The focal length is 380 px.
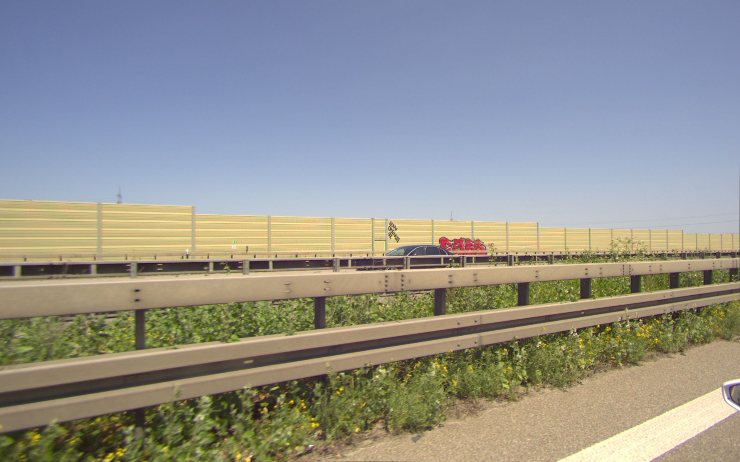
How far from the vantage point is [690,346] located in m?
5.28

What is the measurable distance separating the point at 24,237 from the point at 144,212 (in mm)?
5791

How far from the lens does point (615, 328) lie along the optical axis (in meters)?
4.67

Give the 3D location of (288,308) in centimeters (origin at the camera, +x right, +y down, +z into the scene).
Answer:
(-83, 71, 376)

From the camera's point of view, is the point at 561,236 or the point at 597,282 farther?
the point at 561,236

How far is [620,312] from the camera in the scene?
496 cm

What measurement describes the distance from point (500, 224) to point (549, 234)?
319 inches

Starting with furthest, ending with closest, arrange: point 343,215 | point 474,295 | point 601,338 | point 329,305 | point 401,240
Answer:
point 401,240, point 343,215, point 474,295, point 601,338, point 329,305

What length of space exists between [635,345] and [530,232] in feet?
132

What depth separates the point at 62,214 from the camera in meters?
21.5

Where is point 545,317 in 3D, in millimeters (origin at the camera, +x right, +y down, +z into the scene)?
(1951, 907, 4299)

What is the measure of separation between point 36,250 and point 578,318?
2656 cm

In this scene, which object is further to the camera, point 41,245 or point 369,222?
point 369,222

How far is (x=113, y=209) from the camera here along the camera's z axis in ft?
74.4

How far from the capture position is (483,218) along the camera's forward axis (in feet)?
126

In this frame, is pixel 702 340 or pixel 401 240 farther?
pixel 401 240

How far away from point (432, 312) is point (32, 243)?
25.4 metres

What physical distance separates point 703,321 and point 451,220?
1211 inches

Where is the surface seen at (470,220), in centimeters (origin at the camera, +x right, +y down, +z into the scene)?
(959, -122, 3749)

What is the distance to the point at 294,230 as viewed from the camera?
92.9 ft

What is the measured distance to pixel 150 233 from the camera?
2364 centimetres

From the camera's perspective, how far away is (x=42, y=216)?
21.0 metres

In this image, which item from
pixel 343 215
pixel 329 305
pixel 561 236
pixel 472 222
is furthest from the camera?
pixel 561 236
